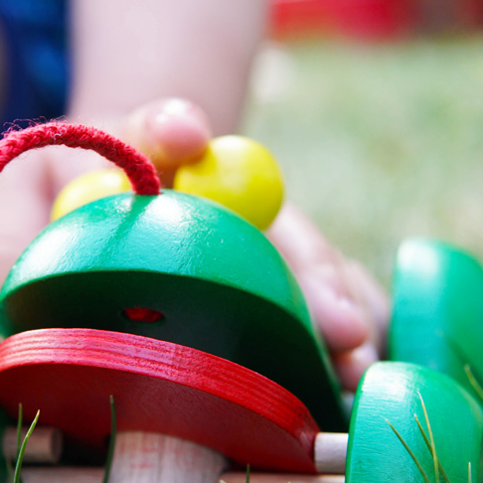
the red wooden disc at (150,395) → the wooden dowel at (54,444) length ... 4 centimeters.
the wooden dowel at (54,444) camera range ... 29 centimeters.
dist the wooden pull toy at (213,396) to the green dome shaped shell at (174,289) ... 2 centimeters.
